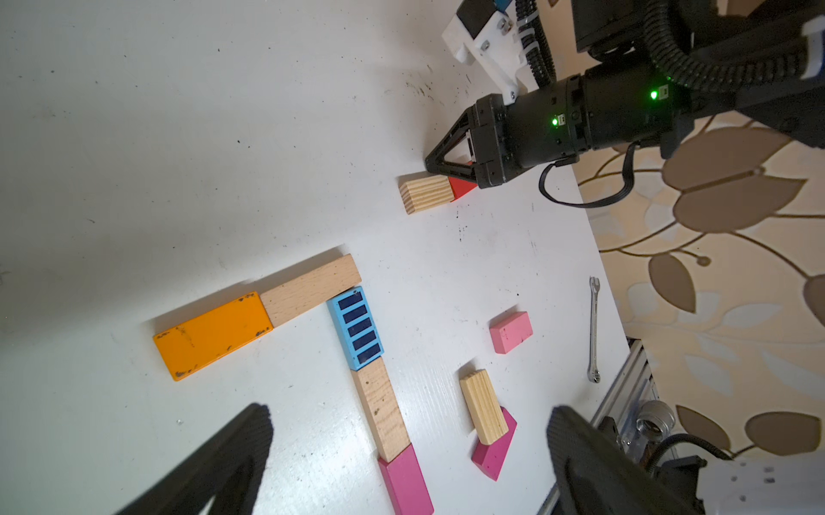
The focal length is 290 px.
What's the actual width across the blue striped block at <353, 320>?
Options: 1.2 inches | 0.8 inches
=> 1.2 inches
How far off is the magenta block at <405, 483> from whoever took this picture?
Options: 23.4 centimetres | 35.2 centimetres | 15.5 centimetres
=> 23.4 centimetres
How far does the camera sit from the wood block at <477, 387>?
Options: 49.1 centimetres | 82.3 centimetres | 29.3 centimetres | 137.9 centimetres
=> 29.3 centimetres
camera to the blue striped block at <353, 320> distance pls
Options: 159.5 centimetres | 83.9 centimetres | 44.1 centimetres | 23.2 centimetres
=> 23.2 centimetres
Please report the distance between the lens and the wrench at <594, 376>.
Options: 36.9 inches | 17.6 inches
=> 17.6 inches
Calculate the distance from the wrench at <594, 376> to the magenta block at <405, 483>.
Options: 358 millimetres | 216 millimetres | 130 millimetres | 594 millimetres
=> 358 millimetres
